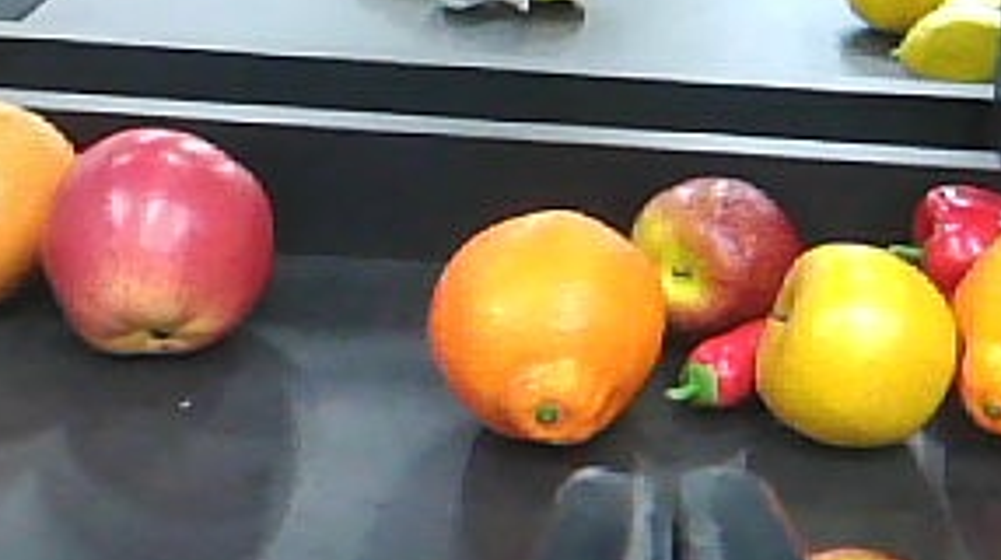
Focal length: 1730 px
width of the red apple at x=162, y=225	9 centimeters.
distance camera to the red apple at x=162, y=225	72 centimeters.
